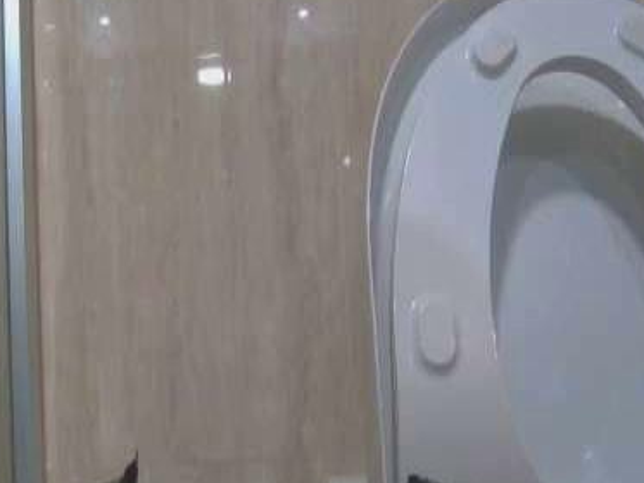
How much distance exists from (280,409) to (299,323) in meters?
0.084

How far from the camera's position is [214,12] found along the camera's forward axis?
0.760 m

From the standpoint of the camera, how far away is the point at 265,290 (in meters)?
0.703

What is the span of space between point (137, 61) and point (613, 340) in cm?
60.2

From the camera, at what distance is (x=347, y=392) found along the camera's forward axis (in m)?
0.691

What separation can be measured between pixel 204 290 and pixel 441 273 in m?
0.339

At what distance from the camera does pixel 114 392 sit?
664mm

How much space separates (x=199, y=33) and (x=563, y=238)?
0.482 meters

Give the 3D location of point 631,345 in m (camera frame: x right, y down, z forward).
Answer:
(0.280, 0.073, 0.547)

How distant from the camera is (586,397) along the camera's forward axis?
534 millimetres

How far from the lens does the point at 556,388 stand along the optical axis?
21.00 inches

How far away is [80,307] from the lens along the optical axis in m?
0.678

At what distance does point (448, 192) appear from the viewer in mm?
486

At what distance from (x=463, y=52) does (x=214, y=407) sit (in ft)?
1.324

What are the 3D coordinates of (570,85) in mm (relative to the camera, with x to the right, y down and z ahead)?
(222, -105, 553)

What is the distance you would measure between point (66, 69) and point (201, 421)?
39.2cm

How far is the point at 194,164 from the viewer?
723 mm

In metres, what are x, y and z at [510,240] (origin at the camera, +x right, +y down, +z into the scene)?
(0.172, 0.001, 0.553)
